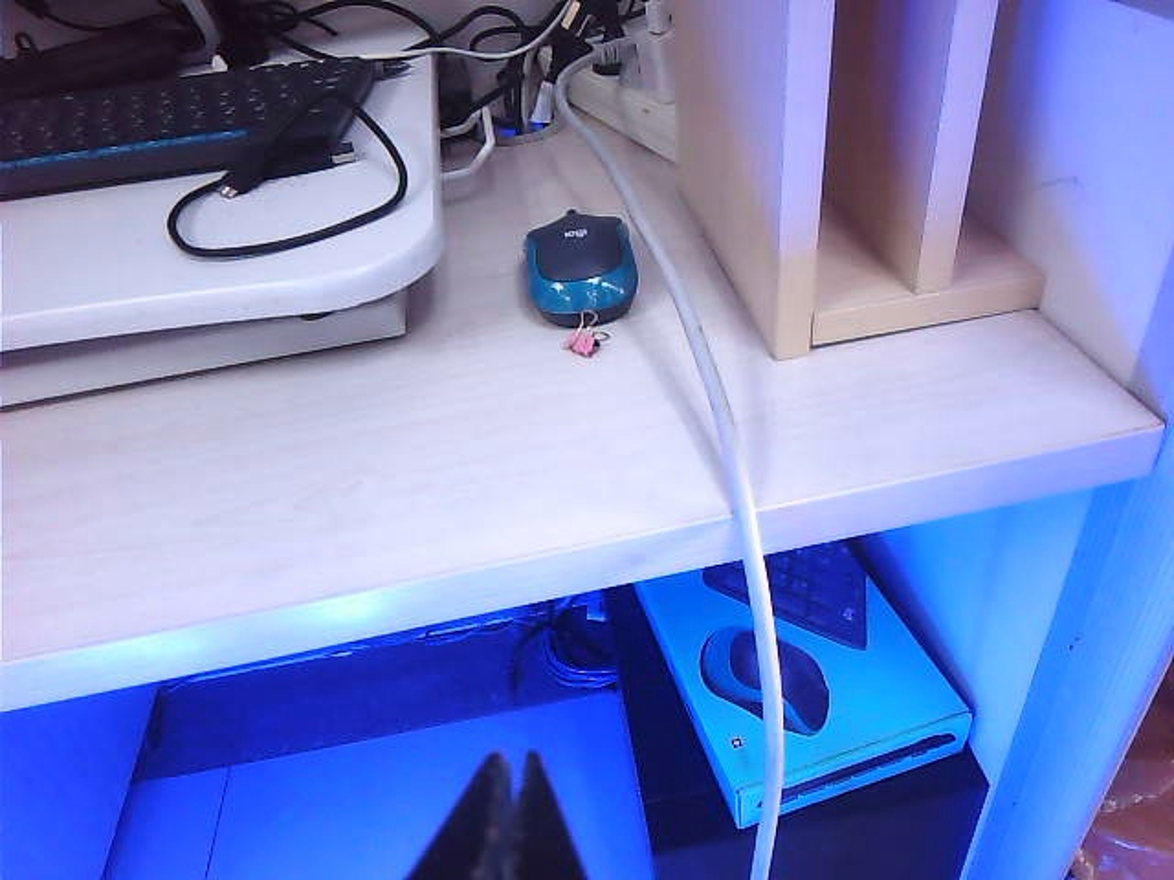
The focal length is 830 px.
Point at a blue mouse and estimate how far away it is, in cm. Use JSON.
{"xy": [580, 261], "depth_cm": 40.5}
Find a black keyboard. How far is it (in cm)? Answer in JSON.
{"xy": [177, 127], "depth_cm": 47.5}
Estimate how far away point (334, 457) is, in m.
0.354
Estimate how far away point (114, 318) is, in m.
0.367
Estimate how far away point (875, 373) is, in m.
0.357
